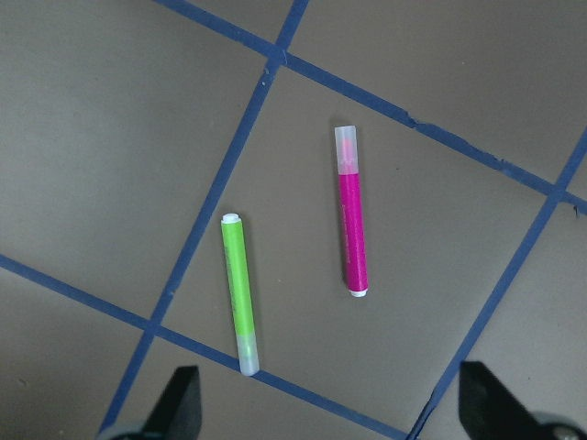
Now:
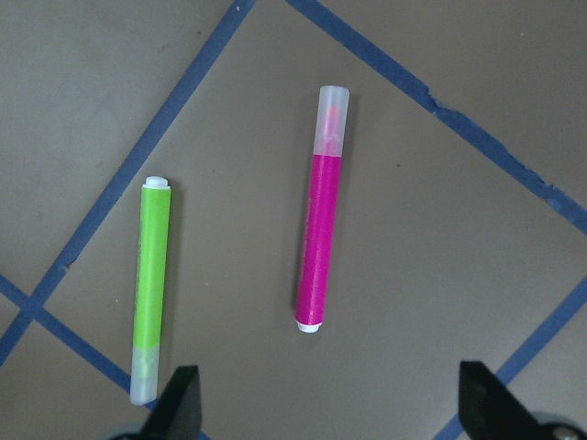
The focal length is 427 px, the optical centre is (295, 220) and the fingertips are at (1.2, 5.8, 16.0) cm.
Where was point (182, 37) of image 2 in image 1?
[227, 111]
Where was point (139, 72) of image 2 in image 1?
[201, 142]
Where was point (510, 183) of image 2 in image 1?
[474, 164]
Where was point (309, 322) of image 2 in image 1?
[360, 289]
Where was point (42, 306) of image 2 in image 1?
[160, 324]
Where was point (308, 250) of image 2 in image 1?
[349, 240]
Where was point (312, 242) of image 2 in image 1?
[351, 234]
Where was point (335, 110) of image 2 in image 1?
[348, 142]
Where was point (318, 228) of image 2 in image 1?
[353, 224]
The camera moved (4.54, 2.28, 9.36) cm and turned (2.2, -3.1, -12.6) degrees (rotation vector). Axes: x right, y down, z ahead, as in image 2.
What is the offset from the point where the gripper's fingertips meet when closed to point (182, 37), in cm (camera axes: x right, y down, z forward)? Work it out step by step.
Match in image 1: (227, 111)
Lens distortion: small
Corrected for the turn = (227, 111) rotated by (-2.2, 3.1, 12.6) degrees = (274, 119)
Parallax in x = 274 - 182 = 92 px
Pixels from centre = 274 - 295 = -21 px
Depth = (focal length · move right - pixels from centre · move ahead) / parallax = (427 · 4.54 - (-21) · 9.36) / 92 = (1938.58 - (-196.56)) / 92 = 2135.14 / 92 = 23.2 cm
Right of the camera = (x - centre x) · depth / focal length = (182 - 295) · 23.2 / 427 = -6.1 cm
Down from the camera = (y - centre y) · depth / focal length = (37 - 220) · 23.2 / 427 = -9.9 cm
From the fingertips = (right, down, depth) - fingertips = (-6.1, -9.9, 23.2) - (1.2, 5.8, 16.0) = (-7.3, -15.7, 7.2) cm
If I closed now, would that point be between the fingertips? no
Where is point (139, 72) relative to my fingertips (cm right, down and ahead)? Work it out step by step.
Match in image 1: (201, 142)
Lens distortion: small
Corrected for the turn = (201, 142) rotated by (-2.2, 3.1, 12.6) degrees = (242, 144)
Parallax in x = 242 - 139 = 103 px
Pixels from centre = 242 - 295 = -53 px
Depth = (focal length · move right - pixels from centre · move ahead) / parallax = (427 · 4.54 - (-53) · 9.36) / 103 = (1938.58 - (-496.08)) / 103 = 2434.66 / 103 = 23.6 cm
Right of the camera = (x - centre x) · depth / focal length = (139 - 295) · 23.6 / 427 = -8.6 cm
Down from the camera = (y - centre y) · depth / focal length = (72 - 220) · 23.6 / 427 = -8.2 cm
From the fingertips = (right, down, depth) - fingertips = (-8.6, -8.2, 23.6) - (1.2, 5.8, 16.0) = (-9.8, -14.0, 7.6) cm
If I closed now, would that point be between the fingertips? no
